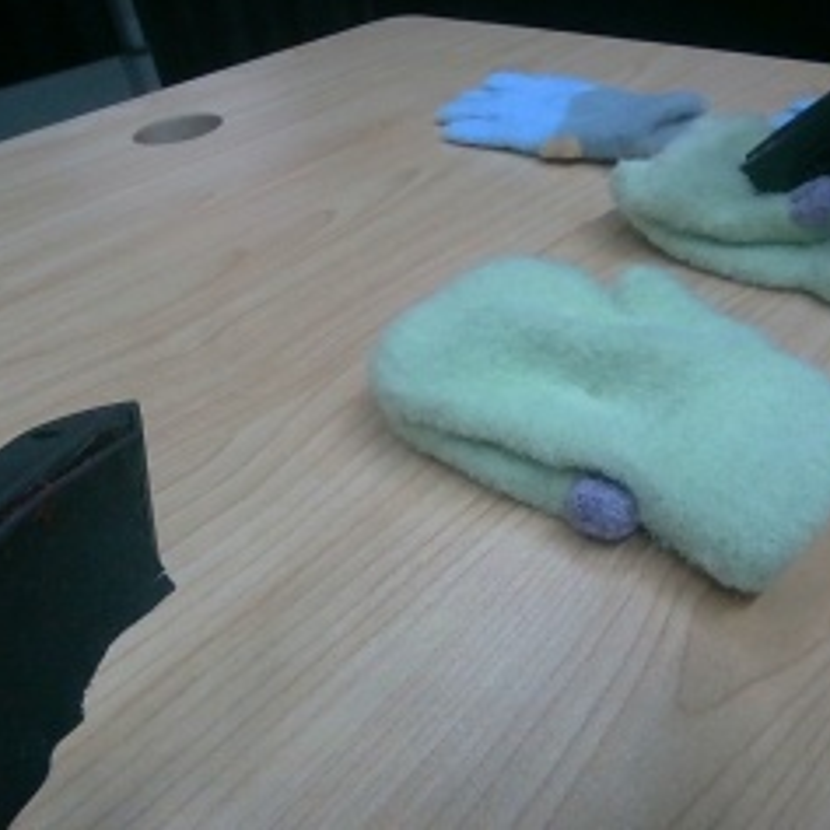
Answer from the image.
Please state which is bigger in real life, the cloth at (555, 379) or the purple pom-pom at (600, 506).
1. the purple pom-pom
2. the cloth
2
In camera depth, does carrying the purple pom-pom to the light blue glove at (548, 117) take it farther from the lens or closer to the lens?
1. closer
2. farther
2
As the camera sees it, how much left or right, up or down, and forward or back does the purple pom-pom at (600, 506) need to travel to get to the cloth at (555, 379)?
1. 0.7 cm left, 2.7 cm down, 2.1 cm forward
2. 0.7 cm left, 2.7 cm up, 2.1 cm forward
2
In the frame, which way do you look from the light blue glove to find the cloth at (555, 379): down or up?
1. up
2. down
2
